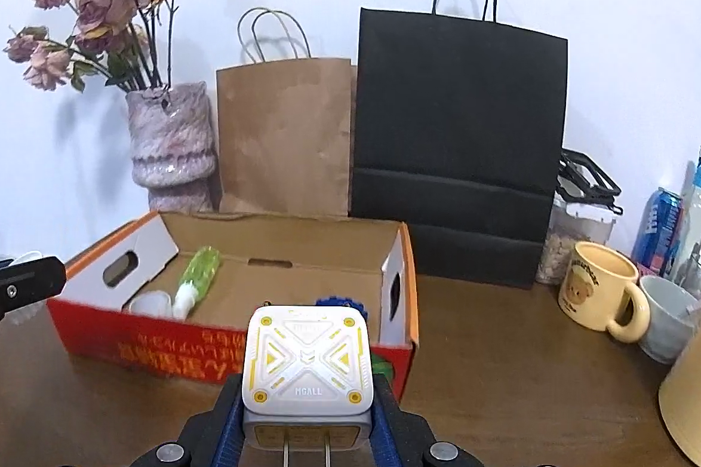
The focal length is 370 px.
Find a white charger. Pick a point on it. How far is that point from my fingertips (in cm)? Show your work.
Where the fingertips would meet: at (310, 387), depth ≈ 12.9 cm
White charger: at (307, 371), depth ≈ 10.7 cm
Forward = object depth − fingertip depth = 10.7 − 12.9 = -2.2 cm
Right of the fingertips ≈ -0.1 cm
Down from the fingertips ≈ -1.1 cm
Straight-line distance = √(forward² + right² + down²) = √((-2.2)² + (-0.1)² + (-1.1)²) = 2.5 cm
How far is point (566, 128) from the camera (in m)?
0.394
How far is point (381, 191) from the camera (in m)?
0.414
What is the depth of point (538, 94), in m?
0.305
